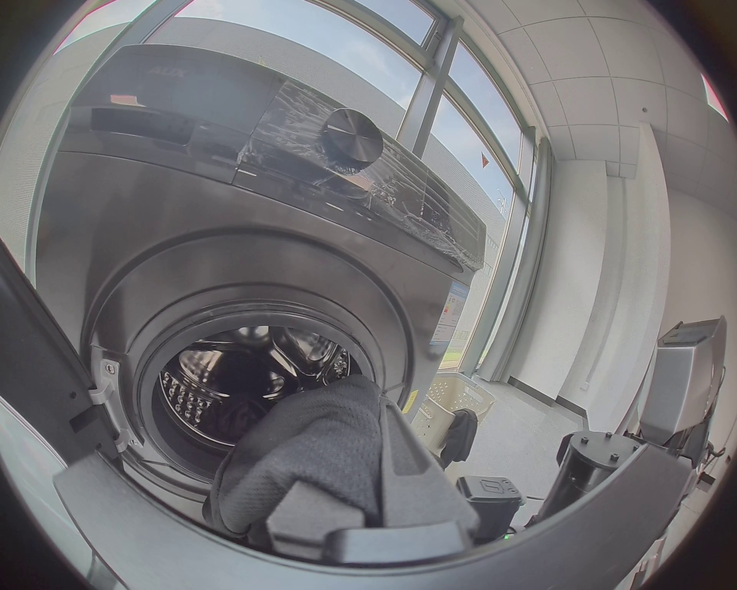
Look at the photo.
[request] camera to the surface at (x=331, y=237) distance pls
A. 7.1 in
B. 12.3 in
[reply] A
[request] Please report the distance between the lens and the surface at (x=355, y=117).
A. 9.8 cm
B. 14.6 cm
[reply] B
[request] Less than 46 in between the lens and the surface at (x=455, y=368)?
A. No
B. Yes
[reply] A
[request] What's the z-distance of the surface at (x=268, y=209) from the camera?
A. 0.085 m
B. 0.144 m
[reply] B
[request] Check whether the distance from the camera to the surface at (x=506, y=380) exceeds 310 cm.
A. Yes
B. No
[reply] B
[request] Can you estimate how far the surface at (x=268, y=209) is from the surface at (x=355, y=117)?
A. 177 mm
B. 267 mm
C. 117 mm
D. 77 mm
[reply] C
